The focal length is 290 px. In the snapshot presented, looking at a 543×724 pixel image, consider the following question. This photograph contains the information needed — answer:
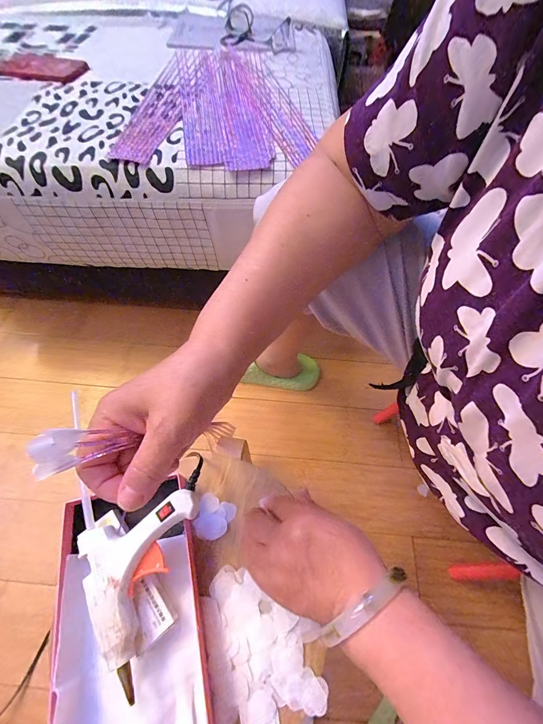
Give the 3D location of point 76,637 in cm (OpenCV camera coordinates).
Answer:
(-16.8, 23.7, 25.3)

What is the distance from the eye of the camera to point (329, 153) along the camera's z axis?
243 mm

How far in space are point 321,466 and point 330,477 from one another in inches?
1.14

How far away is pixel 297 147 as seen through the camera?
0.480 m

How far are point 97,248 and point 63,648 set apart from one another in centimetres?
56.3

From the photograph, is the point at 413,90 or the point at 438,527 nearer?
the point at 413,90

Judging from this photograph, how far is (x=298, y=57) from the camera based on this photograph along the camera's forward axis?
639 millimetres

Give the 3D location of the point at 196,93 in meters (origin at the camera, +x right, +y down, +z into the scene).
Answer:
(-0.140, -0.500, 0.549)

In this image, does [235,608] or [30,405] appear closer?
[235,608]

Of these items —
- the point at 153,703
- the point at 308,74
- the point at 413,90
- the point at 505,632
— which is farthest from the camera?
the point at 308,74

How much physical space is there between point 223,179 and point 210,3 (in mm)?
735

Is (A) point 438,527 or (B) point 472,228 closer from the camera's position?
(B) point 472,228

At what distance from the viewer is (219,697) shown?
0.247 m

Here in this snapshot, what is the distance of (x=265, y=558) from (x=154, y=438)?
0.499 feet

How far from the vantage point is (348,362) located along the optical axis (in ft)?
2.428

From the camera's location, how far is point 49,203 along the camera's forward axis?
0.472 m

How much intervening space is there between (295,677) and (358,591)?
12.2 cm

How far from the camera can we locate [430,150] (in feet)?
0.626

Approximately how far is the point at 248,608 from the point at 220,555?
0.052m

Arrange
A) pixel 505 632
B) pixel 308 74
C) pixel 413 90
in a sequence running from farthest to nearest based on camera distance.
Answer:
pixel 308 74 > pixel 505 632 > pixel 413 90

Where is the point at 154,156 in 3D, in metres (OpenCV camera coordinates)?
(-0.181, -0.319, 0.456)

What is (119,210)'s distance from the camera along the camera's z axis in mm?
480

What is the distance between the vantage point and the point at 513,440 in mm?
159
